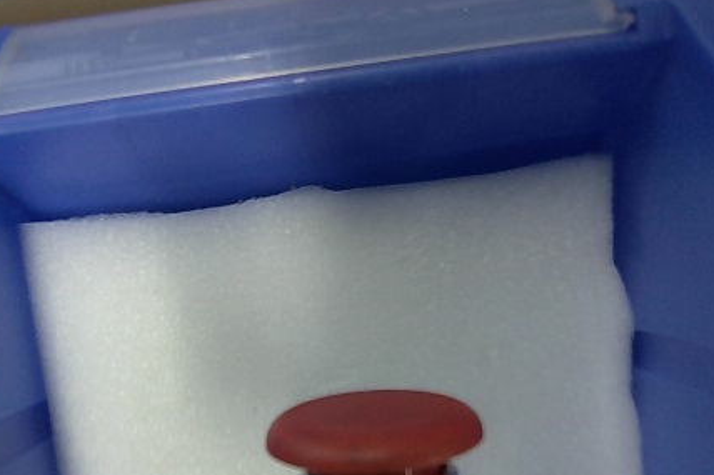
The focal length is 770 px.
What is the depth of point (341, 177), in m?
0.22
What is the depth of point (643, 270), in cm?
20.8
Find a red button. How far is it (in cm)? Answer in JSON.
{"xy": [374, 444], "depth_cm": 12.8}
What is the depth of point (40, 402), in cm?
22.4
